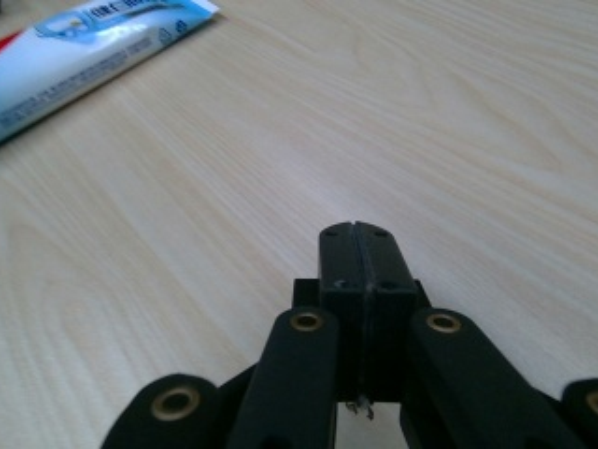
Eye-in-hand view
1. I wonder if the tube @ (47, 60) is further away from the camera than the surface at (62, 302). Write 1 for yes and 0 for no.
1
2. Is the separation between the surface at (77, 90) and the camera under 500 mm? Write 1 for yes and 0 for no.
1
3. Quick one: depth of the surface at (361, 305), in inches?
The camera is 3.0 in from the surface at (361, 305).
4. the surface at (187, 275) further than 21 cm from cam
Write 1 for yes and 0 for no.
0
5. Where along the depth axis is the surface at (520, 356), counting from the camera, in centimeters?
I'd estimate 11.8 cm.
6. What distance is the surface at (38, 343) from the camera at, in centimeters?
14.4 cm.
